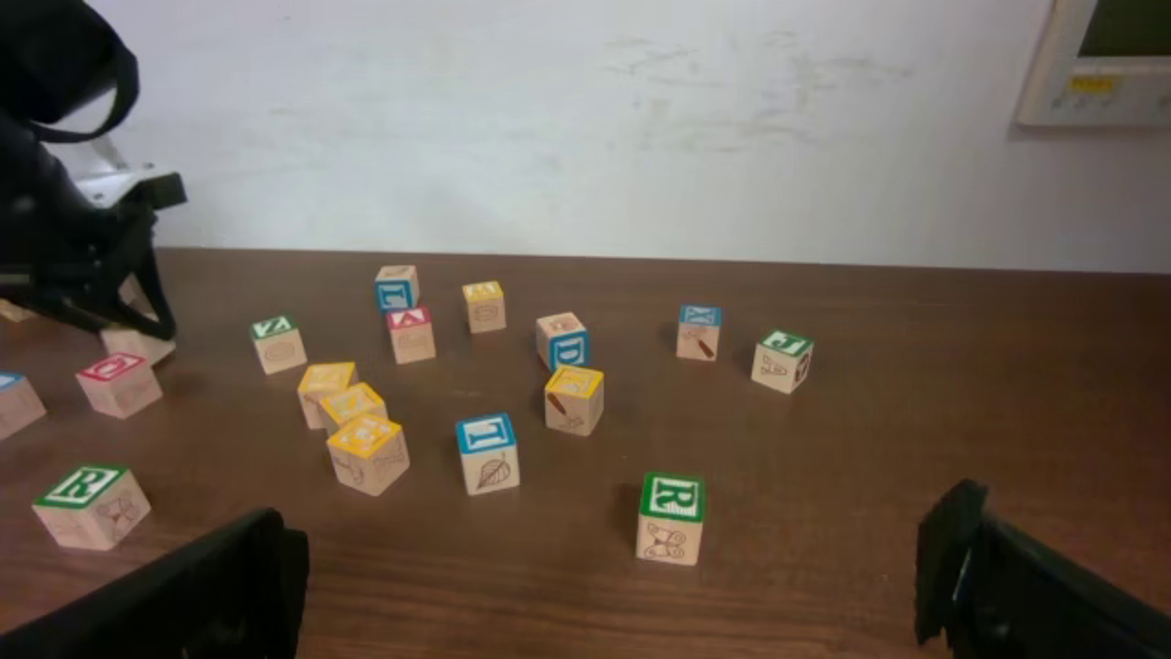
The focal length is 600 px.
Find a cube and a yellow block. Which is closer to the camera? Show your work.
Cube: pixel (485, 436), depth ≈ 33.3 cm
Yellow block: pixel (575, 381), depth ≈ 38.0 cm
Comparison: 33.3 < 38.0
Closer to the camera: cube
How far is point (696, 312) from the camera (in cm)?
46.5
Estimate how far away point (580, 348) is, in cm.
44.7
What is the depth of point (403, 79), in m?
0.569
